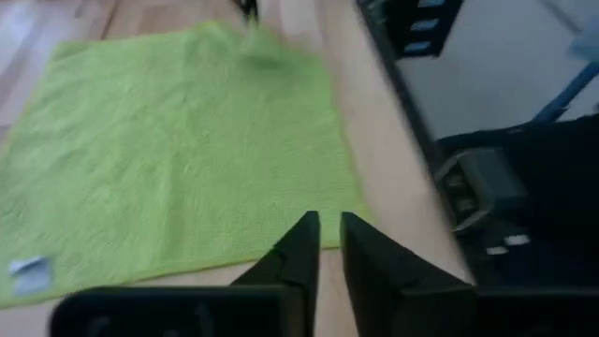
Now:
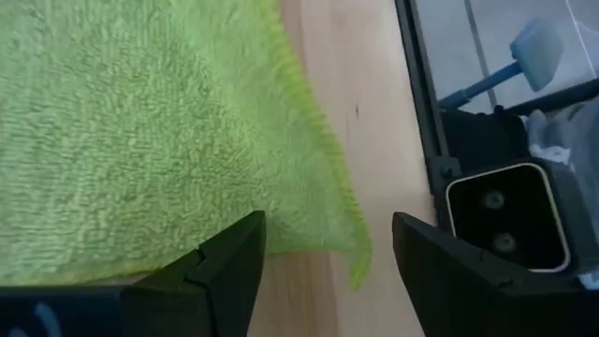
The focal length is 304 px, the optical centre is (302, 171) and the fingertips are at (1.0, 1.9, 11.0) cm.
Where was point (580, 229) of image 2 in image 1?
[498, 183]
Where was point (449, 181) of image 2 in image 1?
[438, 179]
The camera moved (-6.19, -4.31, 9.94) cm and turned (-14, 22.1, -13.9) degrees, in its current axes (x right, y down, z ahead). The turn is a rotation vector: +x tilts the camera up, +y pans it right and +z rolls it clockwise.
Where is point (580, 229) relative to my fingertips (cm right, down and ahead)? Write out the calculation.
In image 1: (498, 183)
Lens distortion: small
Without the rotation = (498, 183) rotated by (14, -22.1, 13.9) degrees = (362, 139)
Parallax in x = 362 - 580 = -218 px
Pixels from centre = 362 - 302 = 60 px
Depth = (focal length * move right - pixels from centre * move ahead) / parallax = (304 * (-6.19) - 60 * 9.94) / (-218) = (-1881.76 - 596.4) / (-218) = -2478.16 / (-218) = 11.4 cm
Right of the camera ~ 10.6 cm
Down from the camera ~ 2.2 cm
From the fingertips = (right, down, depth) - fingertips = (10.6, 2.2, 11.4) - (1.0, 1.9, 11.0) = (9.6, 0.3, 0.4) cm
Between the fingers? no
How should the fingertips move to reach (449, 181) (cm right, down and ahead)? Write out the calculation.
In image 1: (438, 179)
Lens distortion: small
Without the rotation = (438, 179) rotated by (14, -22.1, 13.9) degrees = (317, 123)
Parallax in x = 317 - 449 = -132 px
Pixels from centre = 317 - 302 = 15 px
Depth = (focal length * move right - pixels from centre * move ahead) / parallax = (304 * (-6.19) - 15 * 9.94) / (-132) = (-1881.76 - 149.1) / (-132) = -2030.86 / (-132) = 15.4 cm
Right of the camera = (x - centre x) * depth / focal length = (449 - 302) * 15.4 / 304 = 7.4 cm
Down from the camera = (y - centre y) * depth / focal length = (181 - 171) * 15.4 / 304 = 0.5 cm
From the fingertips = (right, down, depth) - fingertips = (7.4, 0.5, 15.4) - (1.0, 1.9, 11.0) = (6.4, -1.4, 4.4) cm
Between the fingers? no
